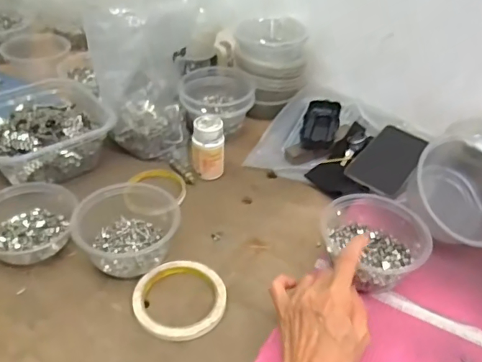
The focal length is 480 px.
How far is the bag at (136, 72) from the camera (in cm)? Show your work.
Edge pixels: (136, 11), (136, 156)
True span ≈ 20.5 cm
Span in pixels = 156 - 11 = 145 px
Depth = focal length * true span / span in pixels = 480 * 20.5 / 145 = 67.9 cm
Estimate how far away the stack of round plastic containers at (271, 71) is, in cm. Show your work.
Edge pixels: (271, 18), (271, 119)
True span ≈ 16.5 cm
Span in pixels = 119 - 18 = 101 px
Depth = focal length * true span / span in pixels = 480 * 16.5 / 101 = 78.4 cm
